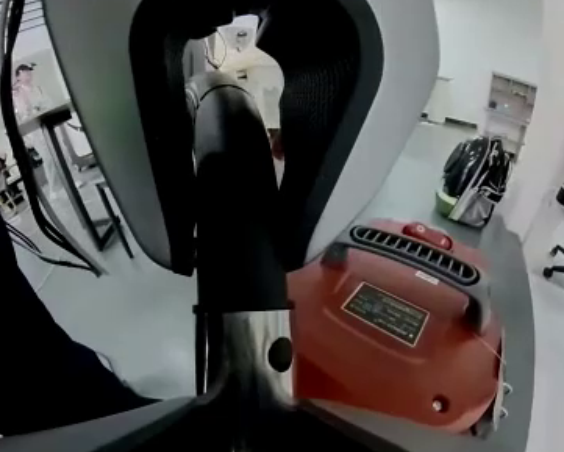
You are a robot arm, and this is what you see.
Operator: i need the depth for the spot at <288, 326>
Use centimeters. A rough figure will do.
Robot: Depth: 8 cm.
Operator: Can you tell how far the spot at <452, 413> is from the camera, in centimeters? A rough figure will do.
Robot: Roughly 10 cm.
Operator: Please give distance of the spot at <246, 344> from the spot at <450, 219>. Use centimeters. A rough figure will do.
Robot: Approximately 132 cm.
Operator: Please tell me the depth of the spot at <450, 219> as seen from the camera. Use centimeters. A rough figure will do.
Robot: I'd say 108 cm.
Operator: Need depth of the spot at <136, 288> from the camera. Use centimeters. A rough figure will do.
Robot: Looks like 83 cm.
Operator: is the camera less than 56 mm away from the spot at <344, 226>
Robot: no
